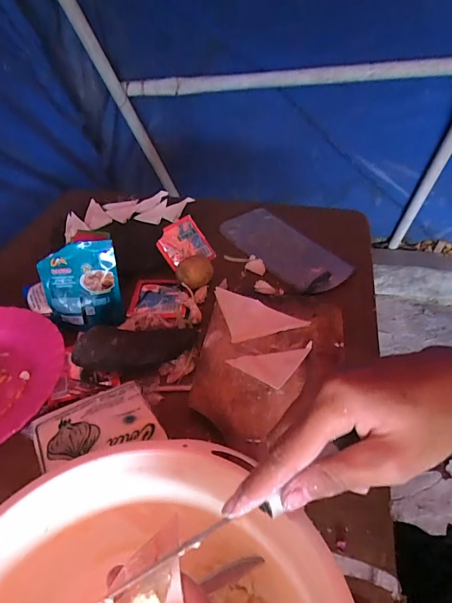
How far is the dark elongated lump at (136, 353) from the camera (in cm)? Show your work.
Opposite edges: (73, 345), (191, 347)
Actual span ≈ 13.7 cm
Apparent span = √((191 - 73)² + (347 - 345)²) = 118 px
Focal length ≈ 400 px
Depth = focal length · actual span / apparent span = 400 · 13.7 / 118 = 46.4 cm
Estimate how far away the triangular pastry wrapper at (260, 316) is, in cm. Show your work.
Opposite edges: (214, 293), (310, 324)
Actual span ≈ 12.9 cm
Apparent span = √((310 - 214)² + (324 - 293)²) = 101 px
Depth = focal length · actual span / apparent span = 400 · 12.9 / 101 = 51.1 cm
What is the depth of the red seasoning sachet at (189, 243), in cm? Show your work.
Opposite edges: (184, 216), (211, 260)
Actual span ≈ 7.9 cm
Apparent span = √((211 - 184)² + (260 - 216)²) = 52 px
Depth = focal length · actual span / apparent span = 400 · 7.9 / 52 = 60.8 cm
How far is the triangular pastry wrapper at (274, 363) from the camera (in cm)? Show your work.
Opposite edges: (226, 363), (311, 344)
Actual span ≈ 10.1 cm
Apparent span = √((311 - 226)² + (363 - 344)²) = 87 px
Depth = focal length · actual span / apparent span = 400 · 10.1 / 87 = 46.4 cm
